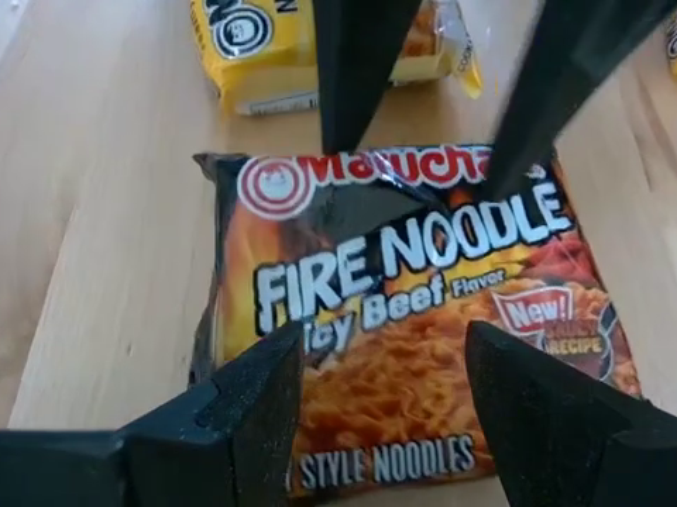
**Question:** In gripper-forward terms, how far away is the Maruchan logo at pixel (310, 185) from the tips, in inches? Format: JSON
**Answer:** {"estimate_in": 1.9}

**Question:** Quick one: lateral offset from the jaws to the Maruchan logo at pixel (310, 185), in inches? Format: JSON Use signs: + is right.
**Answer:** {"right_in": -0.8}

